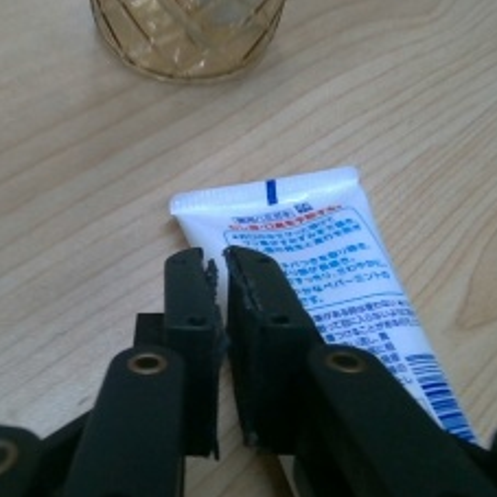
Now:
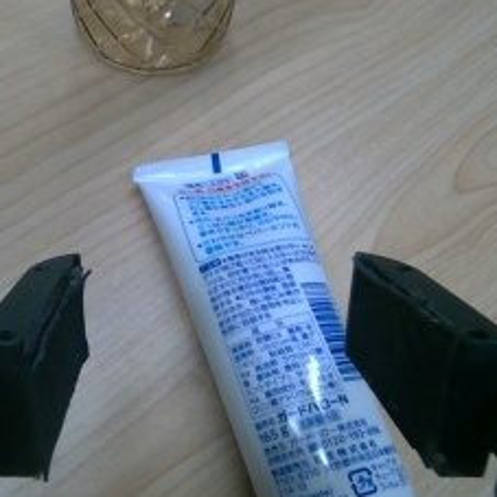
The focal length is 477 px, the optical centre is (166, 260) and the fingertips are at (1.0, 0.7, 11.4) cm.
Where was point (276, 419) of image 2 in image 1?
out of view
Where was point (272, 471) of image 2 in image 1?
out of view
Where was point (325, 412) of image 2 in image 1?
out of view
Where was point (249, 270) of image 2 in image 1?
[336, 337]
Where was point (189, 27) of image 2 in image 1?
[236, 26]
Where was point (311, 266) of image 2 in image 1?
[414, 330]
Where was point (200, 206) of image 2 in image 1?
[259, 248]
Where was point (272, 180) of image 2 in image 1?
[346, 215]
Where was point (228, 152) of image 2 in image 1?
[287, 178]
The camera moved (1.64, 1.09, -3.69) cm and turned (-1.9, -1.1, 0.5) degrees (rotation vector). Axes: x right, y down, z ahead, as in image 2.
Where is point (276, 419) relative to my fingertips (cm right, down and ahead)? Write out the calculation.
Match in image 1: out of view, so can't triangulate
Depth ≈ 12.7 cm
Right of the camera = (x - centre x) · depth / focal length = (276 - 166) · 12.7 / 477 = 2.9 cm
Down from the camera = (y - centre y) · depth / focal length = (419 - 260) · 12.7 / 477 = 4.2 cm
From the fingertips = (right, down, depth) - fingertips = (2.9, 4.2, 12.7) - (1.0, 0.7, 11.4) = (1.9, 3.5, 1.3) cm
Would closing now pinch that exact spot? no
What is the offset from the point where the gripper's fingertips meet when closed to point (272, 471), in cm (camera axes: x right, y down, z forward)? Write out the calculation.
Match in image 1: out of view, so can't triangulate
Depth ≈ 12.6 cm
Right of the camera = (x - centre x) · depth / focal length = (272 - 166) · 12.6 / 477 = 2.8 cm
Down from the camera = (y - centre y) · depth / focal length = (471 - 260) · 12.6 / 477 = 5.6 cm
From the fingertips = (right, down, depth) - fingertips = (2.8, 5.6, 12.6) - (1.0, 0.7, 11.4) = (1.8, 4.9, 1.2) cm
Would closing now pinch that exact spot? no
